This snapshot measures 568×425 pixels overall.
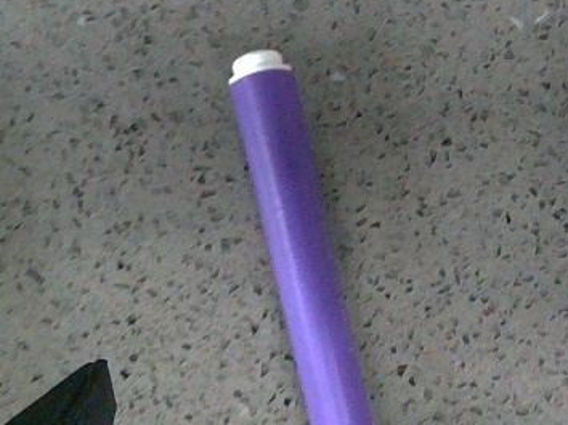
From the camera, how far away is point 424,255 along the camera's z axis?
0.163m

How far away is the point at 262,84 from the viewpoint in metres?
0.152

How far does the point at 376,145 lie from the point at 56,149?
0.079m

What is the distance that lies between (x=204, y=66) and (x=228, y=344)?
69mm

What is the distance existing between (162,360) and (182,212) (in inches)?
1.47

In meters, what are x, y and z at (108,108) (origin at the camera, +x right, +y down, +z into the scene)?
(-0.043, -0.025, 0.161)

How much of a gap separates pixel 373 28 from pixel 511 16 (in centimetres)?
3.6

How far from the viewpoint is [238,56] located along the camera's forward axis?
0.533 feet

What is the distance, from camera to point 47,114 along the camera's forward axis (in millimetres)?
161

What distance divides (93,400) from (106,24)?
0.103 meters

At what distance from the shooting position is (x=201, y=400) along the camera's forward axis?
0.160 m

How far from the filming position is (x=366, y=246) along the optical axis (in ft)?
0.534

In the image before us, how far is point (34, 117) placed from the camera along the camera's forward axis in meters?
0.160

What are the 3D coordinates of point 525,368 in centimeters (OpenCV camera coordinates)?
(6.3, 4.1, 16.3)

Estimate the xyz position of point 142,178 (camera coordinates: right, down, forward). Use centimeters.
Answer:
(-3.5, -0.8, 16.1)

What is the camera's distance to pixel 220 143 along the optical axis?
162 mm

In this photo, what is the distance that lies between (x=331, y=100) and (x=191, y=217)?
4.6cm

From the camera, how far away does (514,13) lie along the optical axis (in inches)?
6.51
